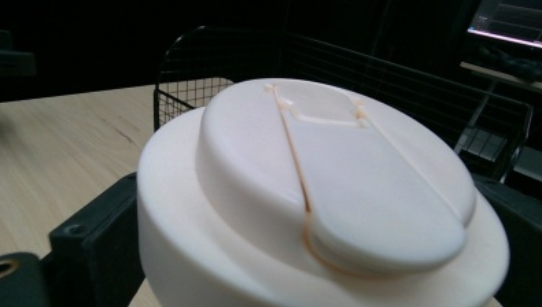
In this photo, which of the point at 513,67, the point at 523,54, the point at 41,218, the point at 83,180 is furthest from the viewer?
the point at 523,54

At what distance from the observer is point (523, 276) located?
0.218 ft

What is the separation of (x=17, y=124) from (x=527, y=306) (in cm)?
53.3

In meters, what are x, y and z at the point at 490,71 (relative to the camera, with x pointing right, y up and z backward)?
(0.932, 0.347, -1.248)

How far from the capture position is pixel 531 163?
1560 millimetres

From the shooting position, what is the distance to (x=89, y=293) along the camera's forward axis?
0.198ft

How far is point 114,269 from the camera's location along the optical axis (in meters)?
0.07

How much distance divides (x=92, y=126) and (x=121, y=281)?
43.4 centimetres

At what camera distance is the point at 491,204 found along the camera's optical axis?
0.245 feet

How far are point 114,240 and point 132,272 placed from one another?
0.01 metres

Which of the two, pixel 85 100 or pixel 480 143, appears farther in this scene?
pixel 480 143

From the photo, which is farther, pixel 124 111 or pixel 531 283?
pixel 124 111

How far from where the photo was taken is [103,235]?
62 millimetres

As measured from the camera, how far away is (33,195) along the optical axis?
0.30 metres

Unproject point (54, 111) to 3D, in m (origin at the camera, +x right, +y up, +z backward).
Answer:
(-0.327, 0.063, -0.451)

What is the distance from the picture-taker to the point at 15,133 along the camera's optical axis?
385 mm
